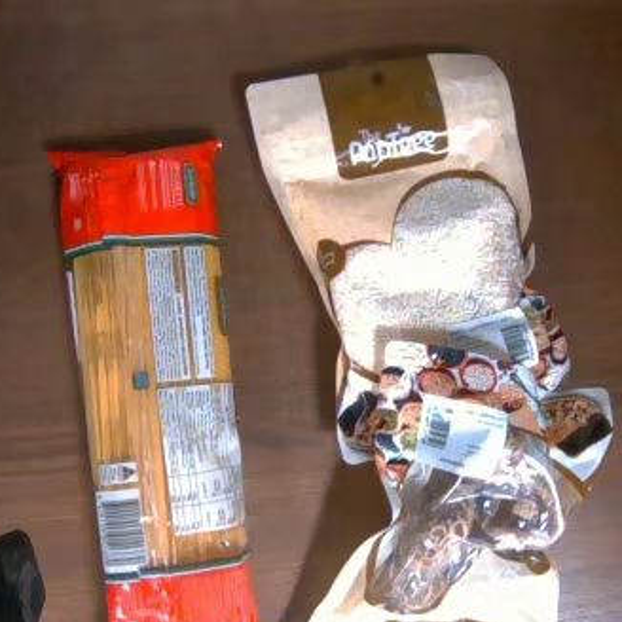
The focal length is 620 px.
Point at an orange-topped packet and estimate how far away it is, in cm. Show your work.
Location: (137, 198)
Edge pixels: (86, 411), (231, 399)
Apparent size = sqrt((231 - 86)^2 + (411 - 399)^2) = 145 px
Actual size ≈ 8.0 cm
Distance from the camera = focal length * actual size / apparent size = 620 * 8.0 / 145 = 34.2 cm
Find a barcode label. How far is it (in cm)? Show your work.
Location: (120, 528)
Edge pixels: (117, 491), (126, 571)
Apparent size = sqrt((126 - 117)^2 + (571 - 491)^2) = 81 px
Actual size ≈ 4.3 cm
Distance from the camera = focal length * actual size / apparent size = 620 * 4.3 / 81 = 32.9 cm
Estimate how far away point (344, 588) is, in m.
0.35
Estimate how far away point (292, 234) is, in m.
0.37
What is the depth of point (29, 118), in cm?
37.0
